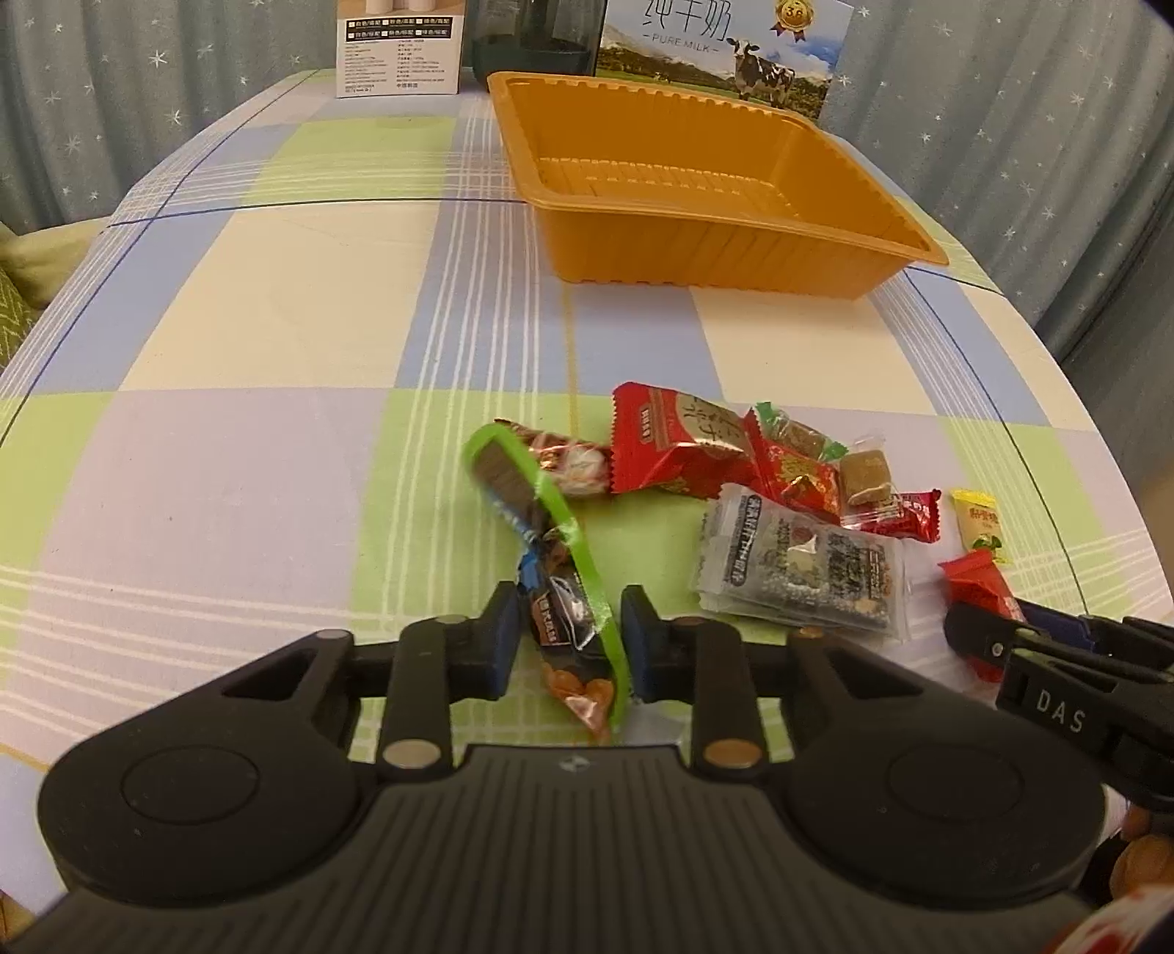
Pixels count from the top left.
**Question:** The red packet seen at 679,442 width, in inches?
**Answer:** Around 2.0 inches

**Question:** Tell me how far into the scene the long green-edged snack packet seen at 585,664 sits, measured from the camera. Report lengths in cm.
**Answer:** Around 13.7 centimetres

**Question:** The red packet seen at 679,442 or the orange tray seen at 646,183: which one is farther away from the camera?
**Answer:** The orange tray

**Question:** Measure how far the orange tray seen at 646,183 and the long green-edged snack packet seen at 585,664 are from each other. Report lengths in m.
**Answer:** Around 0.346 metres

